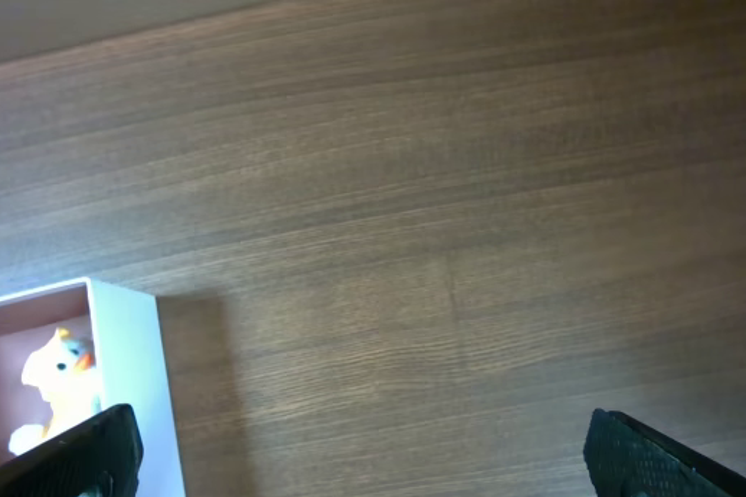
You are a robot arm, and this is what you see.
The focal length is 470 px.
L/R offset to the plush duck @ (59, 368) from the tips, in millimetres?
231 millimetres left.
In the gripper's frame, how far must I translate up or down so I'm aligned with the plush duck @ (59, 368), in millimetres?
It's 143 millimetres down in the gripper's frame.
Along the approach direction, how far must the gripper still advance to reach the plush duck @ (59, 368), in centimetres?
That'd be 20.1 centimetres.
